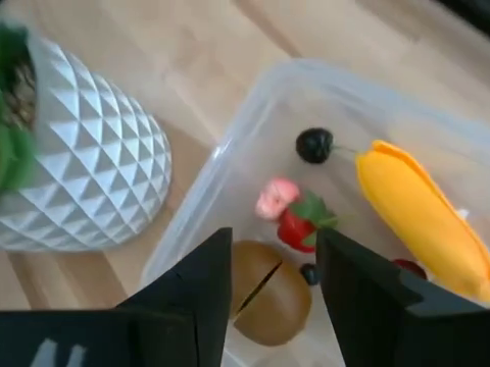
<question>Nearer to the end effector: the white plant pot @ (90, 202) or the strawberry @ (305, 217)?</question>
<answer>The strawberry.</answer>
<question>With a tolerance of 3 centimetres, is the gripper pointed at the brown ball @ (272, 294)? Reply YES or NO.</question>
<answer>NO.</answer>
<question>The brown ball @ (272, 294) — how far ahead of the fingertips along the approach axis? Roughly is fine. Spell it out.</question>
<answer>Six centimetres.</answer>
